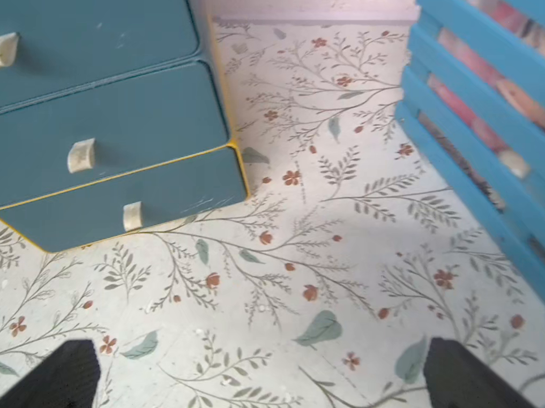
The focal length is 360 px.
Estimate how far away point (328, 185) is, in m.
0.326
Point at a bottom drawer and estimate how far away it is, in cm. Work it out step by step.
Position in the image: (184, 187)
Endpoints: (19, 232), (241, 172)
Apparent span = √((241 − 19)² + (232 − 172)²) = 230 px
Actual span ≈ 18.7 cm
Distance = focal length × actual span / apparent span = 360 × 18.7 / 230 = 29.3 cm
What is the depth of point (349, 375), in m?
0.237
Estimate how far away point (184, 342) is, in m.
0.265
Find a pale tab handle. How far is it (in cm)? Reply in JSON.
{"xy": [131, 212], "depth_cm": 28.4}
